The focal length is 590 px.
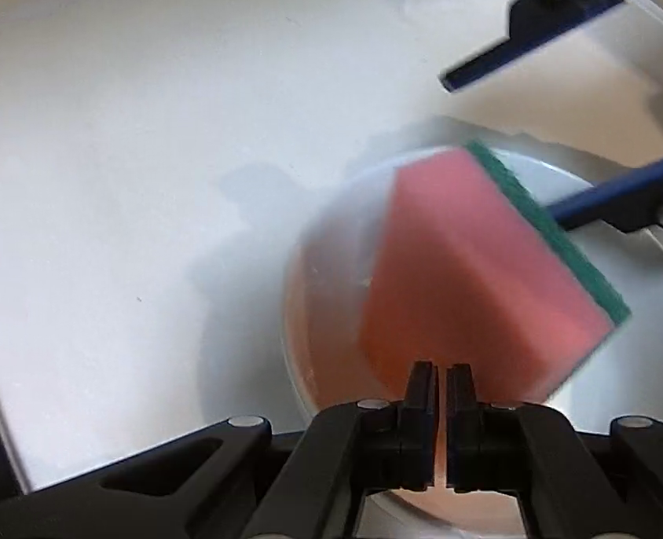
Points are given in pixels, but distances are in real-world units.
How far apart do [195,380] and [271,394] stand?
0.107 ft

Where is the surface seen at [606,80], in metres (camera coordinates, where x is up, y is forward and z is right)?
(0.149, 0.409, 0.212)

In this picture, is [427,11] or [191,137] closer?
[191,137]

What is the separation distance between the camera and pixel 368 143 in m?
0.33

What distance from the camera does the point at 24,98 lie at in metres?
0.33

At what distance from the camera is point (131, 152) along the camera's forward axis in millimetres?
312

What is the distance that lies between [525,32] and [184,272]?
0.19m

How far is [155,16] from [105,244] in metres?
0.20

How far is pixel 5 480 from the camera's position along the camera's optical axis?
7.87 inches

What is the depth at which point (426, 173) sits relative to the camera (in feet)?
0.53

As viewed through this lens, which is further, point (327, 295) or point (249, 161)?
point (249, 161)

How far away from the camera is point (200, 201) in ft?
0.98

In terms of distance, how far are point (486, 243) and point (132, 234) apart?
0.19 meters

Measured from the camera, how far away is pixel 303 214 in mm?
301

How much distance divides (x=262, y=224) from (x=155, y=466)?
8.48 inches

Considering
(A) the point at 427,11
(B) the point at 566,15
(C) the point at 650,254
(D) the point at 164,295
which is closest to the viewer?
(B) the point at 566,15

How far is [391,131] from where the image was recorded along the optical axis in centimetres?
34.3

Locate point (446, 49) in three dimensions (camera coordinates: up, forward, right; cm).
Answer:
(16.0, 40.2, 8.0)

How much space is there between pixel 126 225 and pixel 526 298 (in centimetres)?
21.0

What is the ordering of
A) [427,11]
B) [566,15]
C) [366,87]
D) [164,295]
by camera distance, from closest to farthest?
1. [566,15]
2. [164,295]
3. [366,87]
4. [427,11]

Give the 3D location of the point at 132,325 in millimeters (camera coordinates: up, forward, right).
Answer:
(-25, 254, -90)

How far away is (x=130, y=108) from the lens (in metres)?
0.33

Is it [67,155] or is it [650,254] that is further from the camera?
[67,155]
